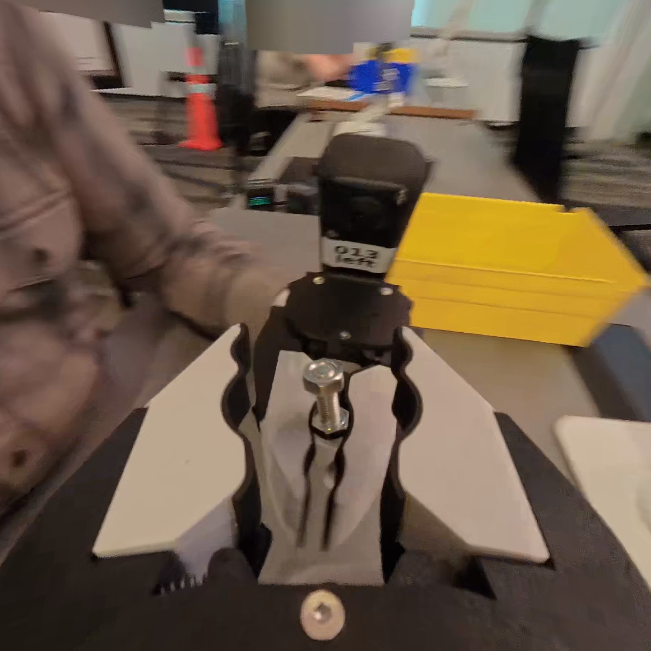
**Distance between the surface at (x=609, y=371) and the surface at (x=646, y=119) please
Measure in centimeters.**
Roughly 548 cm

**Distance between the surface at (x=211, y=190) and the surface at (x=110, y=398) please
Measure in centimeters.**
Roughly 275 cm

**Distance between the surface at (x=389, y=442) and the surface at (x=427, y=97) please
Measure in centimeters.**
Roughly 212 cm

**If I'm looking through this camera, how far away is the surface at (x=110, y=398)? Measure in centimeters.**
Roughly 37 cm

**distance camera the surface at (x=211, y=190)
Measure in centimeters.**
Roughly 283 cm

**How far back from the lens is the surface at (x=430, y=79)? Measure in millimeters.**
Roughly 2282 mm

